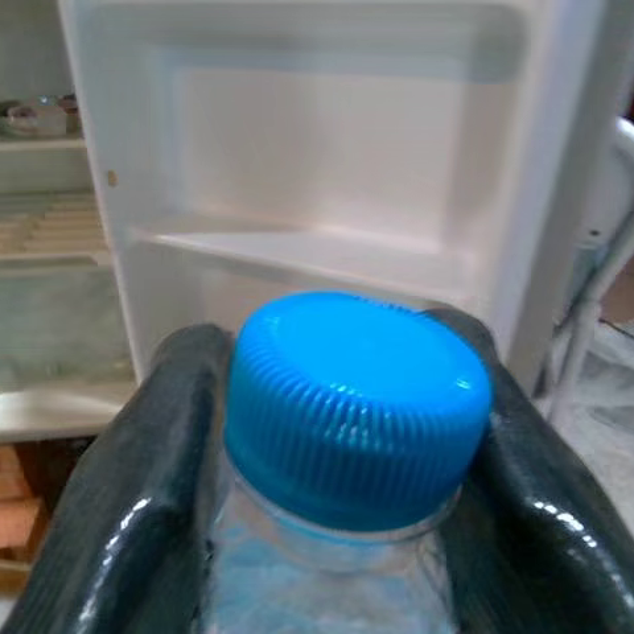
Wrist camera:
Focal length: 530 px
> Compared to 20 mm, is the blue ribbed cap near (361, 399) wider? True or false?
true
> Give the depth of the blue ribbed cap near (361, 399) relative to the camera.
58 mm
